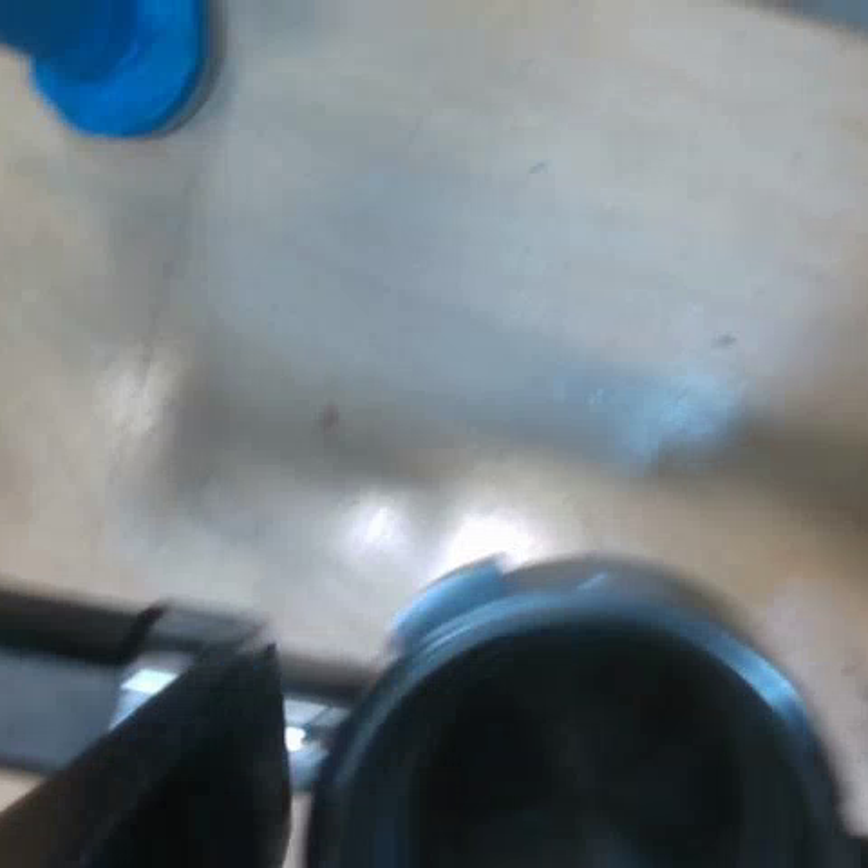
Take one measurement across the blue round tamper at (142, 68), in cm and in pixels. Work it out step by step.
True size: about 4.3 cm
Edges: (31, 68), (207, 68)
Size in the image = 207 - 31 = 176 px
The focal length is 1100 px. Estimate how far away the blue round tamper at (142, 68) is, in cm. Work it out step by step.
Distance from the camera = focal length * true size / size in the image = 1100 * 4.3 / 176 = 26.9 cm
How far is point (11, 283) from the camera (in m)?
0.299
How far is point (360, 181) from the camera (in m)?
0.274
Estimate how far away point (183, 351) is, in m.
0.290
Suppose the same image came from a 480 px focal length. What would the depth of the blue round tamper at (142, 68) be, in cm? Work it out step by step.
Distance from the camera = focal length * true size / size in the image = 480 * 4.3 / 176 = 11.7 cm
